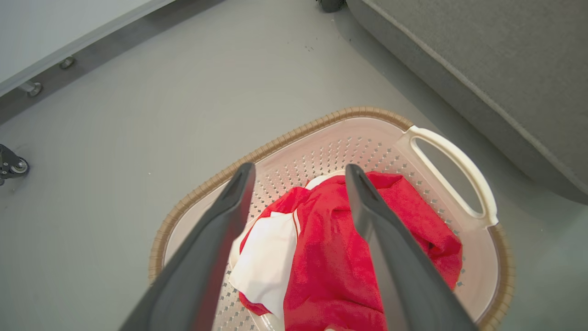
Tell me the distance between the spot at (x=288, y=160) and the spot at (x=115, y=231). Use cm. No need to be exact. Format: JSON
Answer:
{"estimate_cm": 32}
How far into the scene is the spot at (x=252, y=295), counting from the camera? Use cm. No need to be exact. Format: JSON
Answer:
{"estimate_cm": 30}
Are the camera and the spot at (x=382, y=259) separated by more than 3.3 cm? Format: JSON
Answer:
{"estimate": true}
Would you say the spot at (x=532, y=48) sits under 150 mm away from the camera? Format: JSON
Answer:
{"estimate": false}
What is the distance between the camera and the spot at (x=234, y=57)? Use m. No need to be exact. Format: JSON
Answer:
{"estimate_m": 0.48}
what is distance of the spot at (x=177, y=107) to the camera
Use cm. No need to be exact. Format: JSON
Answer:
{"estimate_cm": 44}
